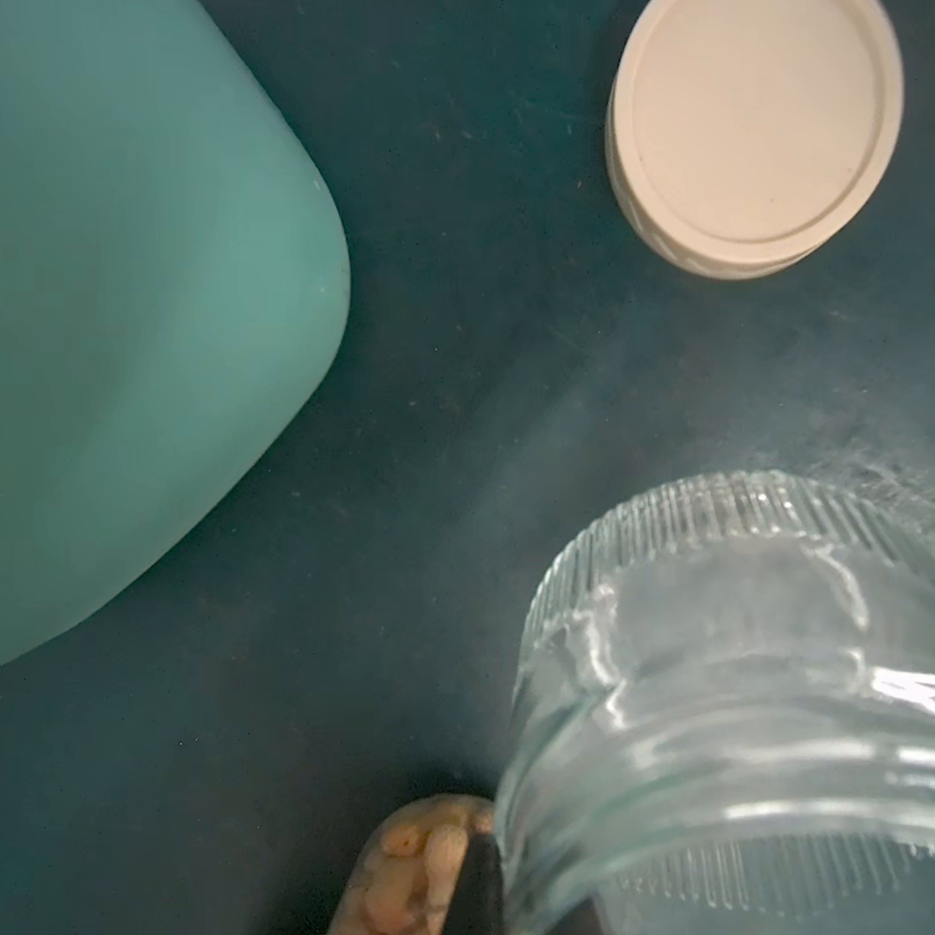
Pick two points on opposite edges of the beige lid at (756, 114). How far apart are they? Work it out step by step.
Physical size ≈ 7.9 cm
Edges: (609, 114), (900, 114)
Apparent size = 900 - 609 = 291 px
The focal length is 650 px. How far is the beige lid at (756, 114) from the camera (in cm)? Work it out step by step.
Distance = focal length × physical size / apparent size = 650 × 7.9 / 291 = 17.6 cm
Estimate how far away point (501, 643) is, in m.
0.219
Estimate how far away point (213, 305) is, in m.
0.123
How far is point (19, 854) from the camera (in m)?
0.236
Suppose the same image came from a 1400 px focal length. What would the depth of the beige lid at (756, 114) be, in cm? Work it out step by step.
Distance = focal length × physical size / apparent size = 1400 × 7.9 / 291 = 38.0 cm
